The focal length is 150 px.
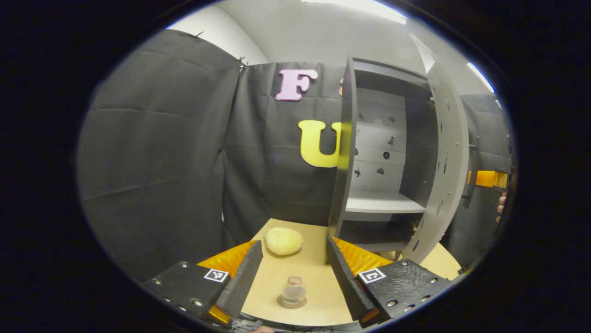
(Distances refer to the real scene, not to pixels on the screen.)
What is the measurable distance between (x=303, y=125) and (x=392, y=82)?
24.95 inches

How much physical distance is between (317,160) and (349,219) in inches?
17.73

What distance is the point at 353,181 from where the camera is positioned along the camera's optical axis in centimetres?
75.8

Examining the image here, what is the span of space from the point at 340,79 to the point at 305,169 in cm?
82.0

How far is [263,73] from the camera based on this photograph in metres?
0.958

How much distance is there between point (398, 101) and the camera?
2.100 feet

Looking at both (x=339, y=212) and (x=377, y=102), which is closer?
(x=339, y=212)

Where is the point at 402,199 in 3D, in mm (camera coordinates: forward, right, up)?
(557, 527, -163)

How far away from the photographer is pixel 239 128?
965 millimetres

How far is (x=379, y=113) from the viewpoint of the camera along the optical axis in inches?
26.99

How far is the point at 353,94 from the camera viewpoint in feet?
1.379

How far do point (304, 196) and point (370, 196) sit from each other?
1.493ft

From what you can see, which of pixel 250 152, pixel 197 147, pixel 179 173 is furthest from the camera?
pixel 250 152

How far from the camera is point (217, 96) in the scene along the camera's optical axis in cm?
81.7

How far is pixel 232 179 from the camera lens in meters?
0.986

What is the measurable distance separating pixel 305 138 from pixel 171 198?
2.970 feet

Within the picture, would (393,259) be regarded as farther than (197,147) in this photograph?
No

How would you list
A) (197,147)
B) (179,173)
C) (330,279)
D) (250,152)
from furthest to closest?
(250,152) → (197,147) → (179,173) → (330,279)

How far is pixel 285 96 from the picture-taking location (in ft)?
3.125

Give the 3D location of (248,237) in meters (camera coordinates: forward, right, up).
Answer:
(1.067, -0.381, -0.639)

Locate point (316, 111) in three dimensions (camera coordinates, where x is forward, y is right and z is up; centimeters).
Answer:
(92.1, 15.7, 44.3)

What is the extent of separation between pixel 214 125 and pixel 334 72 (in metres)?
0.996
